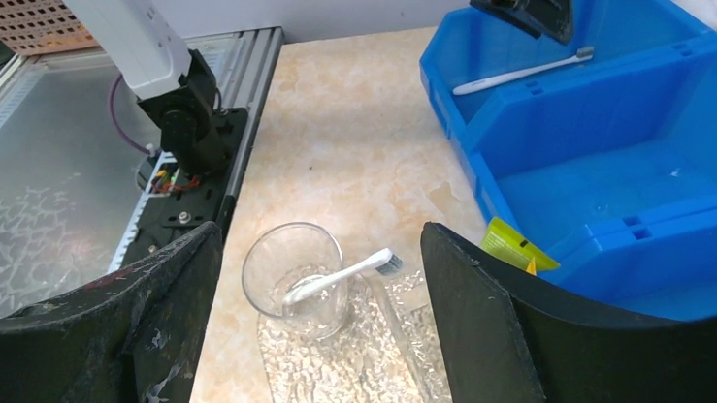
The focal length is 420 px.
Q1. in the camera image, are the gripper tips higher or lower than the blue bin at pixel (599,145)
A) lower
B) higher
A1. A

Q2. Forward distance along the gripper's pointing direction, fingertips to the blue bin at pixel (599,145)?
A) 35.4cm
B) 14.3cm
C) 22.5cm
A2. C

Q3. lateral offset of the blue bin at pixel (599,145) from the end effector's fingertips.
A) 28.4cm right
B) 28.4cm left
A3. A

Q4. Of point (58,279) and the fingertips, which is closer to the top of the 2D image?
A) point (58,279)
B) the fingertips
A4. B

